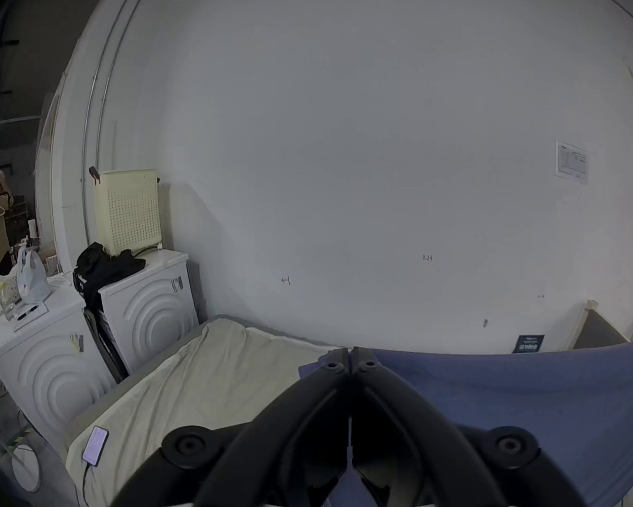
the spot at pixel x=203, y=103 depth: 104.0 cm
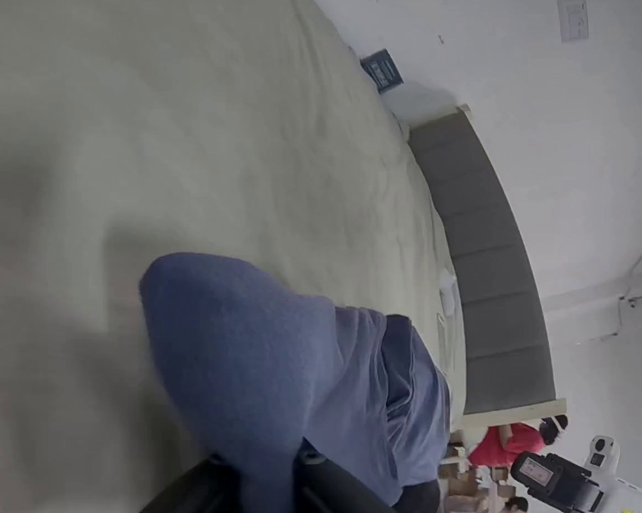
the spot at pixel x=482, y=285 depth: 90.1 cm
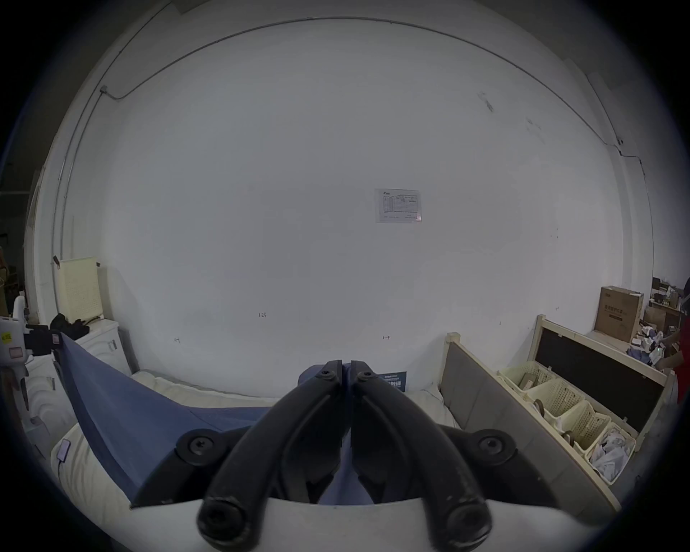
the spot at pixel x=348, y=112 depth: 82.3 cm
